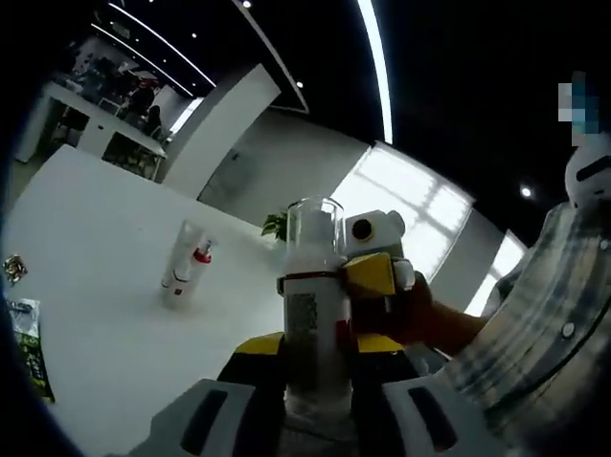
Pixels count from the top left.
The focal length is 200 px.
(1) Is the spot at 374,193 further away from the camera than the spot at 265,121?
Solution: no
(2) which is nearer, the spot at 191,184 or the spot at 262,169
Solution: the spot at 191,184
(3) Calculate the distance from the spot at 254,218 to the spot at 400,142.
Solution: ~251 cm
